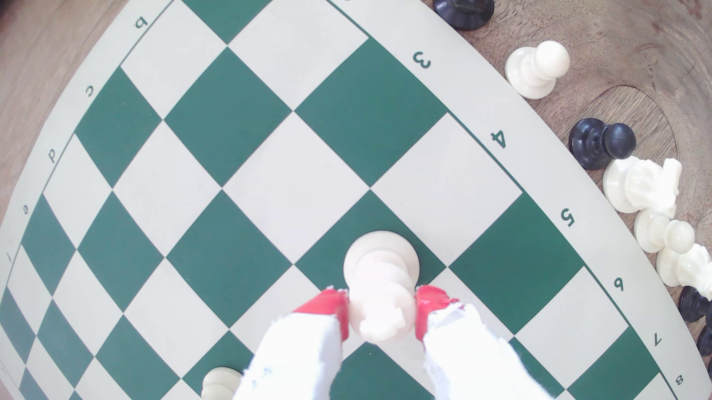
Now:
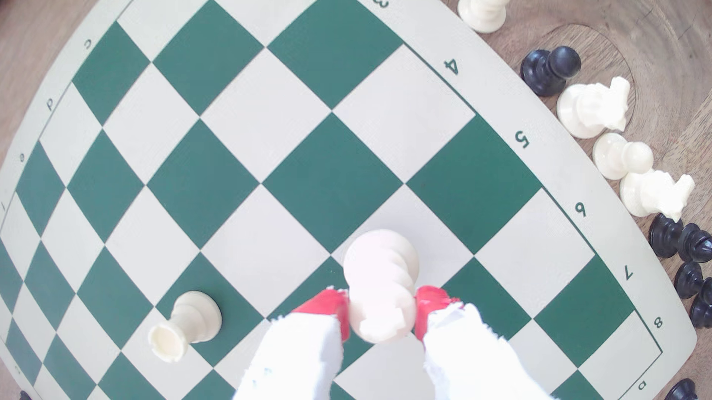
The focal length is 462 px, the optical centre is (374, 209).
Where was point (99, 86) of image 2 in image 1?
[105, 141]
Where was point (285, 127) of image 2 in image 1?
[318, 205]
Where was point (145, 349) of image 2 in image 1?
out of view
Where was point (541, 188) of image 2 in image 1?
[583, 266]
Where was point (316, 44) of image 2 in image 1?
[351, 111]
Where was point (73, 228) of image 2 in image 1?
[87, 292]
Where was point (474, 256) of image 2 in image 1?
[514, 336]
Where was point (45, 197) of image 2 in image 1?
[53, 256]
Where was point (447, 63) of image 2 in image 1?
[494, 135]
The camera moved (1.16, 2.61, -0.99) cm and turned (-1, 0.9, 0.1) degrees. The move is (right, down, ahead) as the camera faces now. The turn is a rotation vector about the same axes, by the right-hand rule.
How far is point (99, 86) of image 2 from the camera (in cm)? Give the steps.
Match in image 1: (105, 141)
Lens distortion: too large to triangulate
Depth ~ 16.6 cm
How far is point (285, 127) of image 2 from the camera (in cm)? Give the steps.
Match in image 1: (318, 205)
Lens distortion: small
Corrected for the turn = (318, 205) rotated by (1, -0.9, -0.1) degrees = (311, 197)
Disparity in y = 197 - 127 = 70 px
Pixels from centre = 197 - 209 = -12 px
Depth = (focal length * move down - pixels from centre * move ahead) / disparity = (462 * 2.61 - (-12) * (-0.99)) / 70 = (1205.82 - 11.88) / 70 = 1193.94 / 70 = 17.1 cm
